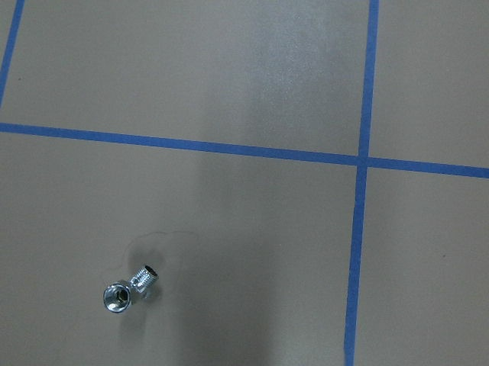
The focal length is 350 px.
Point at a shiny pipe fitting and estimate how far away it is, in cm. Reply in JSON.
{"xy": [123, 293], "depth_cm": 31.7}
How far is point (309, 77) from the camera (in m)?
0.370
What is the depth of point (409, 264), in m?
0.337
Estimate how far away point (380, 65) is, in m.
0.365
